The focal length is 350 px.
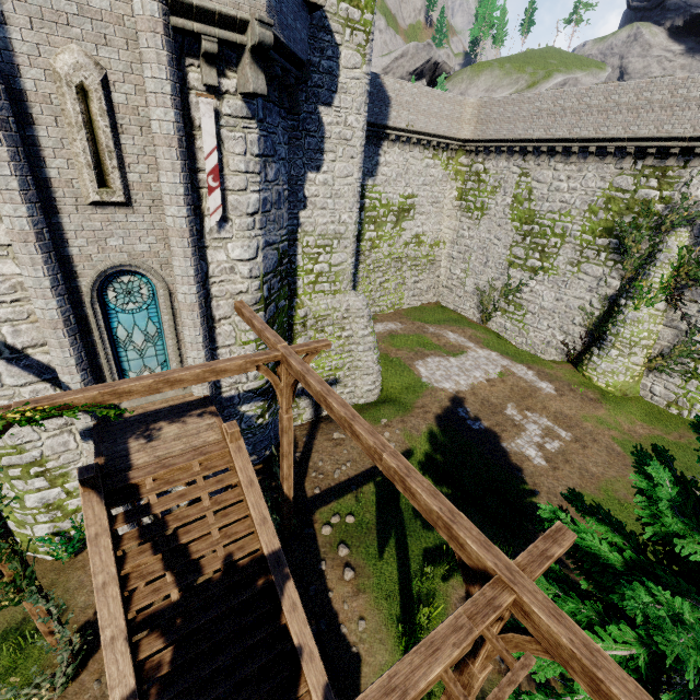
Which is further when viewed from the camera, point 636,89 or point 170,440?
point 636,89

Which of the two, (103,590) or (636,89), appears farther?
(636,89)

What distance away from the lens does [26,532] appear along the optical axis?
10.6 m

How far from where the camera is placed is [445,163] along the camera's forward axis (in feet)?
91.0

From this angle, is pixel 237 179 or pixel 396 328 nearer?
pixel 237 179

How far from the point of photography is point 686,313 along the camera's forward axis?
18.7 m

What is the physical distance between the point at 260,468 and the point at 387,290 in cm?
1897

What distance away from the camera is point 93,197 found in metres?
7.72

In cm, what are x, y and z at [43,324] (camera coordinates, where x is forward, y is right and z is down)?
(798, -699, -59)

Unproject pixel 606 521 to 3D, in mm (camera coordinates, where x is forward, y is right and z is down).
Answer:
(6152, 4509, 3009)

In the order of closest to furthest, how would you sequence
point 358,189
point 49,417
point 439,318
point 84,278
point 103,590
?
point 49,417, point 103,590, point 84,278, point 358,189, point 439,318

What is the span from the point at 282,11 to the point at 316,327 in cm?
1068

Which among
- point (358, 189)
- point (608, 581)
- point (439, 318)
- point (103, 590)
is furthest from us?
point (439, 318)

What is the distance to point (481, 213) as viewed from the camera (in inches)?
1092

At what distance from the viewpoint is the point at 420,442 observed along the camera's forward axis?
16.5 metres

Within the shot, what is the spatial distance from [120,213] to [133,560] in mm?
7597

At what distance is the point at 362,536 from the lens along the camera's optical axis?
11367 mm

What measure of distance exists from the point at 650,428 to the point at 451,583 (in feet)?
54.3

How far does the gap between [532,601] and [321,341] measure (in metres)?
6.43

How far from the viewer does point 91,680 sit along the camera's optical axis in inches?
341

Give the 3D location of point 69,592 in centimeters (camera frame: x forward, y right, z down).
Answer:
(1035, -830, 717)

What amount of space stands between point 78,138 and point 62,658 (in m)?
11.5

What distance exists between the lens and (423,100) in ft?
78.0
